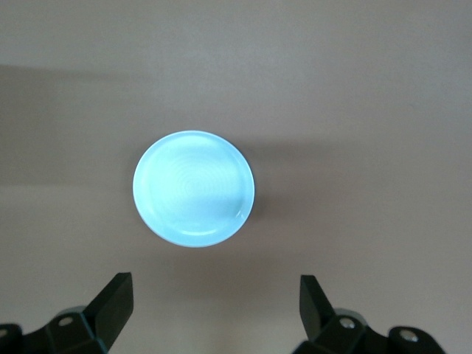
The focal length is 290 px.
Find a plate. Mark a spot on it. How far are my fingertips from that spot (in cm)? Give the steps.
Where the fingertips would meet: at (219, 282), depth ≈ 16.4 cm
Plate: at (194, 181), depth ≈ 44.8 cm
Forward = object depth - fingertip depth = 44.8 - 16.4 = 28.4 cm
Right of the fingertips ≈ -5.7 cm
Down from the fingertips ≈ -5.5 cm
Distance = sqrt(forward^2 + right^2 + down^2) = sqrt(28.4^2 + (-5.7)^2 + (-5.5)^2) = 29.5 cm
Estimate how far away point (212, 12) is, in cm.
39.0
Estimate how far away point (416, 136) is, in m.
0.435
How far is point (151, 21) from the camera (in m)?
0.392
